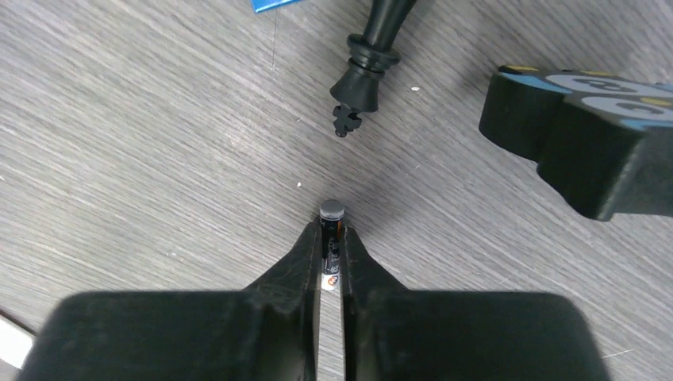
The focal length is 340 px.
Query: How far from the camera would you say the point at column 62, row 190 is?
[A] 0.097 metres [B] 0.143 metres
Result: B
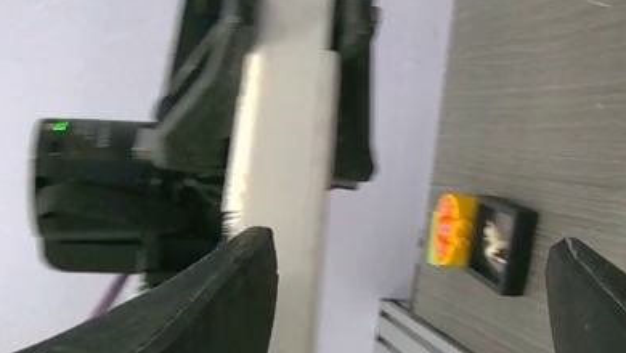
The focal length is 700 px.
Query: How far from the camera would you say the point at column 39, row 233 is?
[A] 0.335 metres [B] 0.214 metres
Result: A
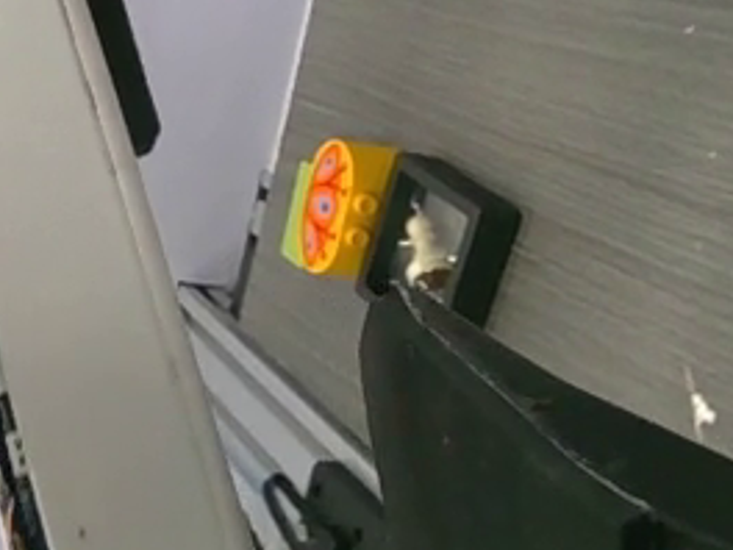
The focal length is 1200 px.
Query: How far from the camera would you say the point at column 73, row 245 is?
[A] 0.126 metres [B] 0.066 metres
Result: A
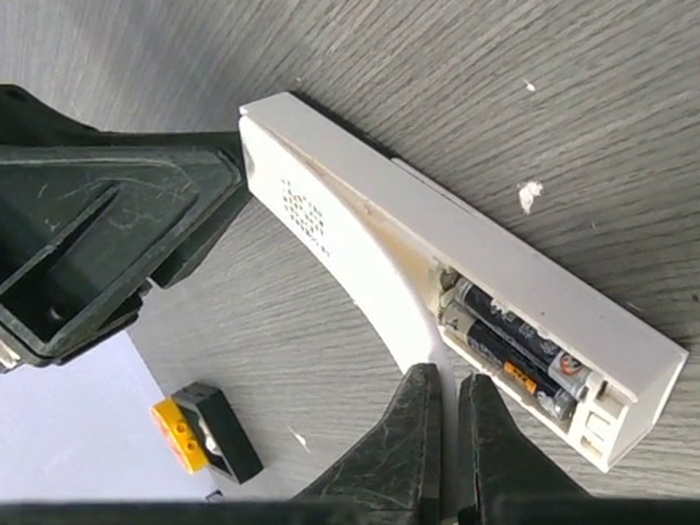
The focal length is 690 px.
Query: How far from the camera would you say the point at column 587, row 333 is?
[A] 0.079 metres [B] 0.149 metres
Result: B
